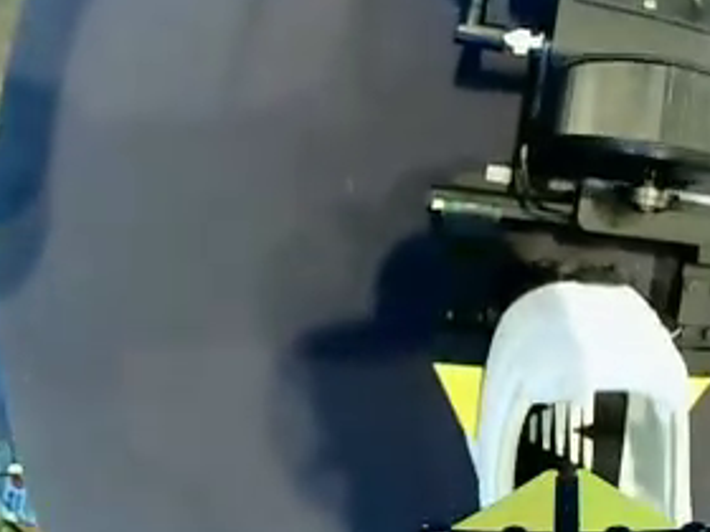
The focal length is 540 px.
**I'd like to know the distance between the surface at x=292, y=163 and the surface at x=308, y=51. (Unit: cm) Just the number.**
5.8

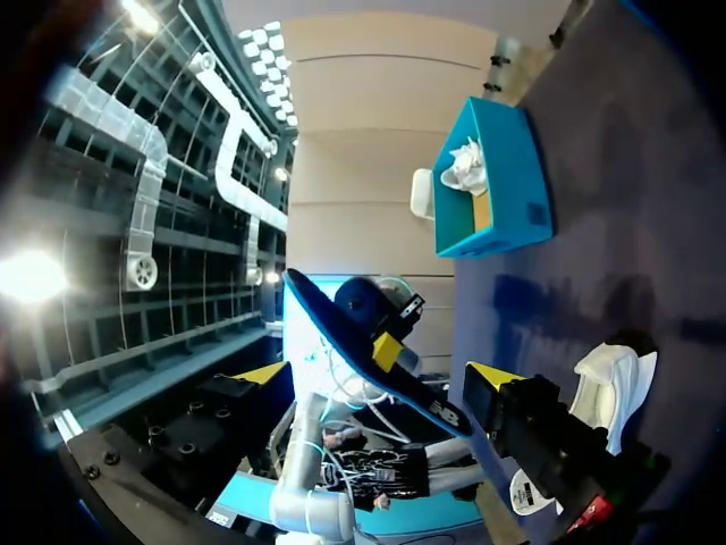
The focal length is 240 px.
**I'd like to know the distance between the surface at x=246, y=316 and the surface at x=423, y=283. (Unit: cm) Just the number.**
532.0

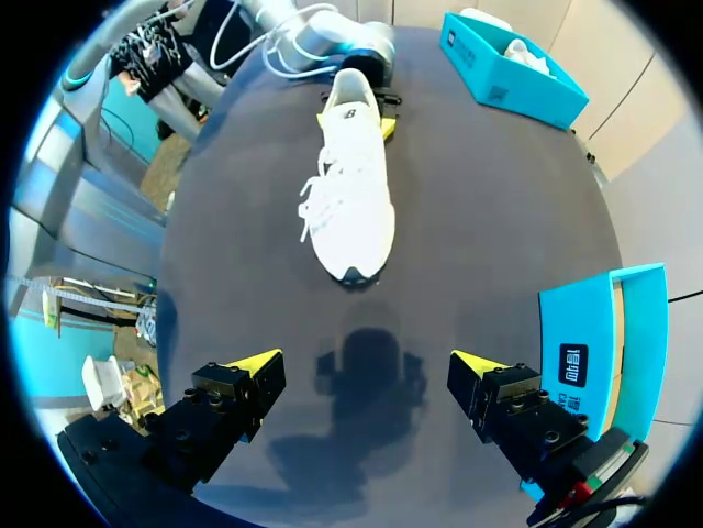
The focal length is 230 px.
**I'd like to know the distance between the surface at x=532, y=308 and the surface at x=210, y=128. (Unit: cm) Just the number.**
73.0

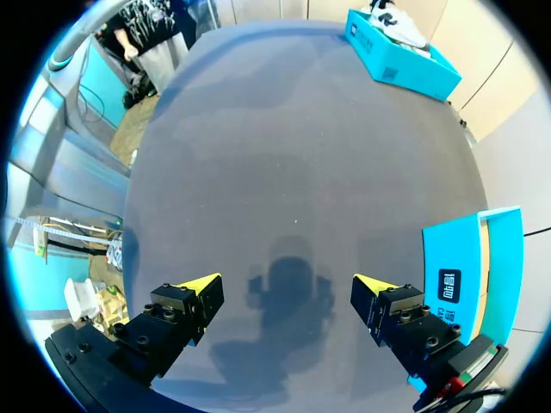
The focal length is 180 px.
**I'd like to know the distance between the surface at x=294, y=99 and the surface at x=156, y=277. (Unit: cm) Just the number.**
47.2

